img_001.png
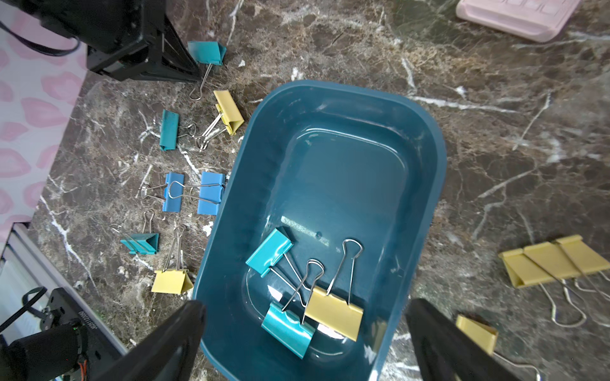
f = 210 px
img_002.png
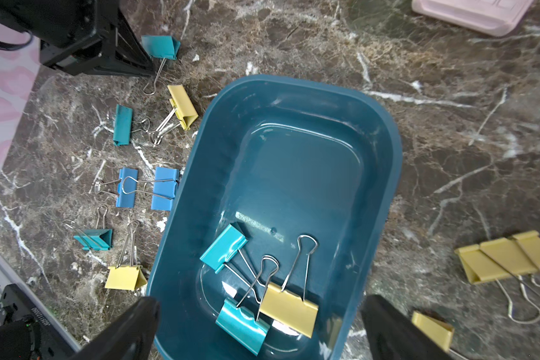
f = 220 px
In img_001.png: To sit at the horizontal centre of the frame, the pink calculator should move left.
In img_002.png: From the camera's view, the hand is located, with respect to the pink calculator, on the left.
